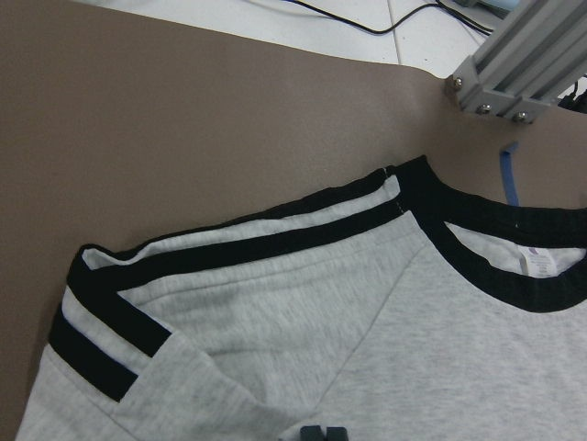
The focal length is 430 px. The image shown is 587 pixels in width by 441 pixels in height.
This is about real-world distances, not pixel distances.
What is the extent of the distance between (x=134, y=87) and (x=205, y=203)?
81 millimetres

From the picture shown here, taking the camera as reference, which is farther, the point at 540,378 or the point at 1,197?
the point at 540,378

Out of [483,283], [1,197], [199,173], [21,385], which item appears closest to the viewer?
[21,385]

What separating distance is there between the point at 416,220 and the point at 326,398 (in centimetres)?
11.6

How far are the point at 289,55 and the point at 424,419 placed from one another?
0.759 ft

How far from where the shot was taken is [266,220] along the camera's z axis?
0.742ft

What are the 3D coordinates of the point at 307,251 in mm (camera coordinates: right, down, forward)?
(7, 15, 227)

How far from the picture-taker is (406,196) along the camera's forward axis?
0.852ft

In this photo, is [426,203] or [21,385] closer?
[21,385]

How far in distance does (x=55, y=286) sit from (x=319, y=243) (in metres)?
0.128

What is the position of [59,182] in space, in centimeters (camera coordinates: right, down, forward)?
(-11.3, -2.0, 20.6)

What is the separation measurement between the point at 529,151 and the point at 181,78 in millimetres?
253

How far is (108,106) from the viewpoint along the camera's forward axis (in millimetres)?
230

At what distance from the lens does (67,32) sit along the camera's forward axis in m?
0.242

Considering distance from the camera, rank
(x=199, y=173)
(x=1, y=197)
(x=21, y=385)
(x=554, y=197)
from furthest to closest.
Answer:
(x=554, y=197)
(x=199, y=173)
(x=1, y=197)
(x=21, y=385)

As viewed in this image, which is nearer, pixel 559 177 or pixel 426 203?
pixel 426 203

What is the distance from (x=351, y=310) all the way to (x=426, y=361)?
48 mm

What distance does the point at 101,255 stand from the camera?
193 mm

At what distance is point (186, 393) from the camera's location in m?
0.169

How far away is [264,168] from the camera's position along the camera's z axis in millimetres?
244

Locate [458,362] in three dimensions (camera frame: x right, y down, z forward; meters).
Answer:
(0.088, 0.074, 0.228)

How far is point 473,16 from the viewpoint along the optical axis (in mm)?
568

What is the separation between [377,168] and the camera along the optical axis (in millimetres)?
268
